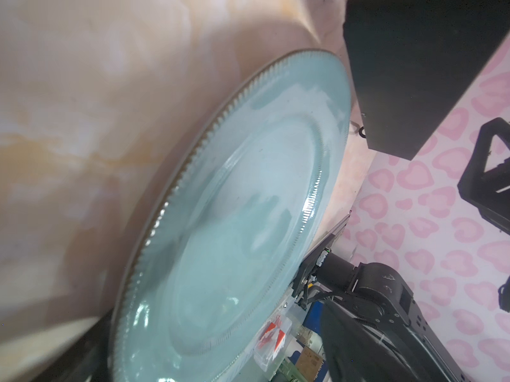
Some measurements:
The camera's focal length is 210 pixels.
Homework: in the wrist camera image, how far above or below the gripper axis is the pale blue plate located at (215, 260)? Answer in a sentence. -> The up/down offset of the pale blue plate from the tool axis, in the end effector's frame, is 1 mm up.
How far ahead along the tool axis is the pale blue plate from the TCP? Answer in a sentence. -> Ignoring sideways offset, the pale blue plate is ahead of the fingertips along the gripper's pointing direction by 30 mm.
